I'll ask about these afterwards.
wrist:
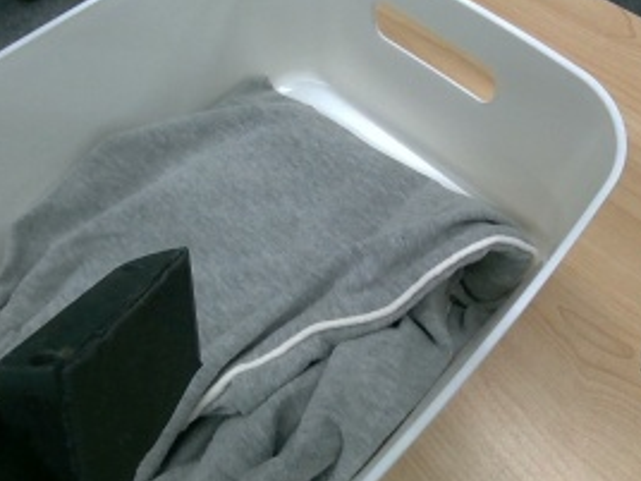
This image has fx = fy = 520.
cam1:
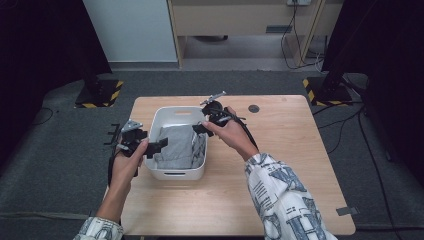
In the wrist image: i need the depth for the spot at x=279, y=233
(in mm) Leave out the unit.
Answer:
224
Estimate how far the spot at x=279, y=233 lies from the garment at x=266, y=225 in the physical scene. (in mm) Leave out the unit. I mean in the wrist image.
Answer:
7
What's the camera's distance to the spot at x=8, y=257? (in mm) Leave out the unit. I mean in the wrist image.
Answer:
234
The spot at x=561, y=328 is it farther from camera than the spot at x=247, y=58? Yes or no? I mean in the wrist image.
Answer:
no
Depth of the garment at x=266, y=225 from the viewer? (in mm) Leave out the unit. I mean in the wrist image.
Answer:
226
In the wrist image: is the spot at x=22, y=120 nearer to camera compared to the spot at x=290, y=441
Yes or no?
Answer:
no
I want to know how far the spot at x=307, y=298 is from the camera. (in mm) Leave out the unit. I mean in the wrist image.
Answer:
165
